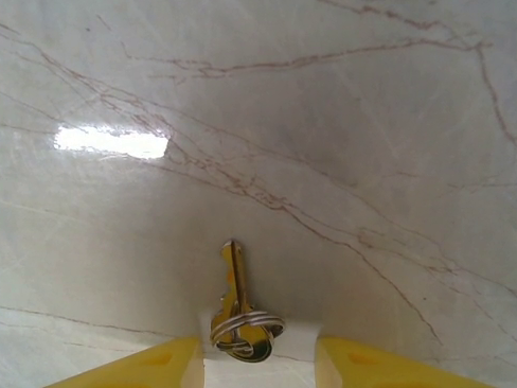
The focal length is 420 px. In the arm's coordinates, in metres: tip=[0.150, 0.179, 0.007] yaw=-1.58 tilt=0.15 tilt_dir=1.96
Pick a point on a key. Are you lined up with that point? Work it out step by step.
Key: pixel (233, 289)
Spot straight below the gripper: (259, 357)
Gap right in the image ≈ -0.005 m
Gap up in the image ≈ 0.020 m
Image right, in the arm's axes = (cos(yaw), sin(yaw)) = (cos(-1.58), sin(-1.58)) = (-0.009, -1.000)
Image up, in the arm's axes = (-sin(yaw), cos(yaw)) = (1.000, -0.009)
Move = gap right × image right + gap up × image up = -0.005 × (-0.009, -1.000) + 0.020 × (1.000, -0.009) = (0.020, 0.005) m
Target = tip + move = (0.150, 0.179) + (0.020, 0.005) = (0.170, 0.184) m
Length of the move = √(0.020² + 0.005²) = 0.021 m
Lined up (within 0.02 m)? 0.021 ≥ 0.02, so no
